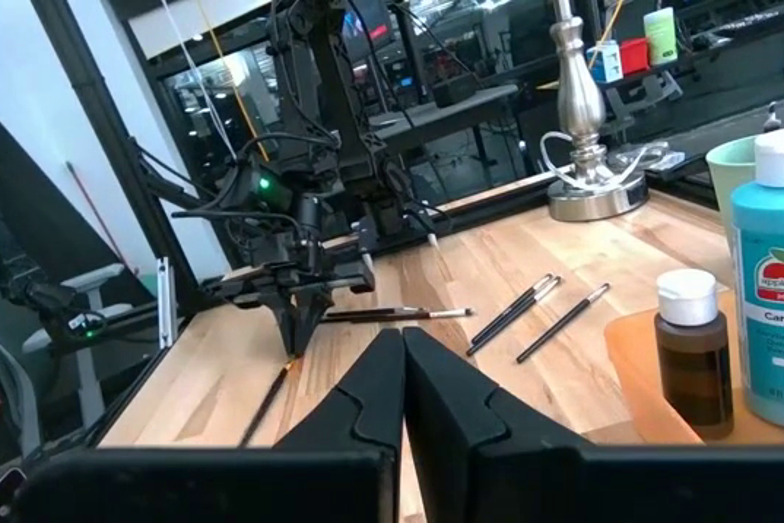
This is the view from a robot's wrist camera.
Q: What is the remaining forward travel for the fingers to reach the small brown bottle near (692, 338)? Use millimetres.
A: 124 millimetres
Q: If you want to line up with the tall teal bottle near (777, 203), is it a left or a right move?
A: Right
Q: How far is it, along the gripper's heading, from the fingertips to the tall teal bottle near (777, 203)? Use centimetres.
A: 12.2 centimetres
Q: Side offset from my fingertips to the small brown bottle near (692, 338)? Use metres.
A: Right 0.164 metres
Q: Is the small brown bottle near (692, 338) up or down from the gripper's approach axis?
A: Down
